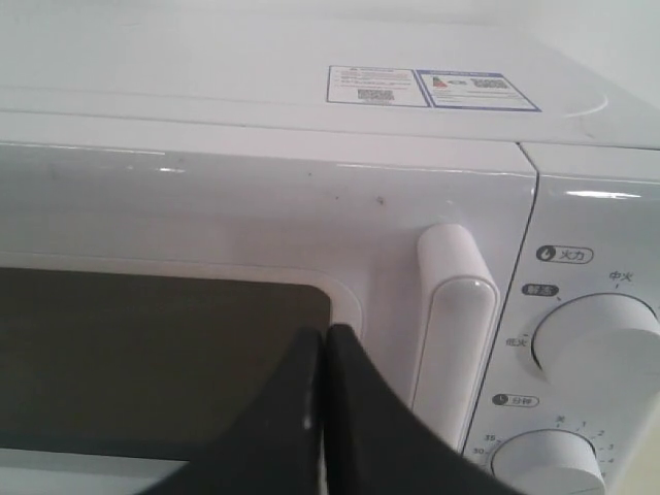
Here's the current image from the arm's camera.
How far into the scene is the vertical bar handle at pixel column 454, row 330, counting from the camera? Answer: 15.4 centimeters
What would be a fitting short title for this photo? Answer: White microwave with two dials
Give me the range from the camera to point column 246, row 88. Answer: 24.0 centimeters
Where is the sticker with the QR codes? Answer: It is on the top surface of the white appliance.
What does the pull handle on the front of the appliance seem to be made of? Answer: It seems to be made of glossy white plastic.
